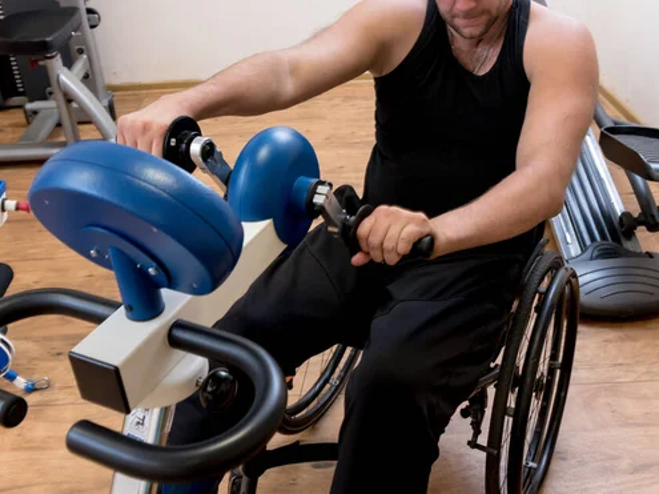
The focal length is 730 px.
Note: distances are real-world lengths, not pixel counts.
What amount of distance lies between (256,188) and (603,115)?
1811 millimetres

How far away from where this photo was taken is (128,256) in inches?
24.1

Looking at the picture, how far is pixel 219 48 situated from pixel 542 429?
258 centimetres

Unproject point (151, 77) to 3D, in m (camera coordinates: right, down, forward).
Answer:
(-0.86, -0.81, 3.53)

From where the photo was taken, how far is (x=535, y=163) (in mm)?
1135

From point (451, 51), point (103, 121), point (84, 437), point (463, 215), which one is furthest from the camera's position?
point (103, 121)

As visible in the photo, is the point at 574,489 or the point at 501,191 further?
the point at 574,489

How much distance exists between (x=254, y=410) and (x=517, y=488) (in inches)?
34.0

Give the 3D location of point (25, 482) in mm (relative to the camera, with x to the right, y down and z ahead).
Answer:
(-644, 500, 1549)

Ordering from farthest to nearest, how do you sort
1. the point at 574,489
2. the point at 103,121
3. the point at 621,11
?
the point at 621,11
the point at 103,121
the point at 574,489

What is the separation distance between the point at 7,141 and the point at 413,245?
8.75 ft

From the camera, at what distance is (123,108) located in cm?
334

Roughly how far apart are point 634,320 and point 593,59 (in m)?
1.00

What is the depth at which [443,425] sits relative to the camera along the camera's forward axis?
1.11 m

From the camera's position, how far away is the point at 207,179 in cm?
257

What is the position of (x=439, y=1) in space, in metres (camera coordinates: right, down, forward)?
(0.18, -0.40, 1.21)

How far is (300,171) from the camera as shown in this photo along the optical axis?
807mm

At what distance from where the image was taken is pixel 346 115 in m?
3.19

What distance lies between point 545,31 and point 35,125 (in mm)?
2466

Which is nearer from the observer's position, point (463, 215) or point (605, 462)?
point (463, 215)

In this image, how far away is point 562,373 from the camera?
1.46 meters

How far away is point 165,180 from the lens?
56 centimetres

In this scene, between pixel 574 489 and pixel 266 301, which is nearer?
pixel 266 301
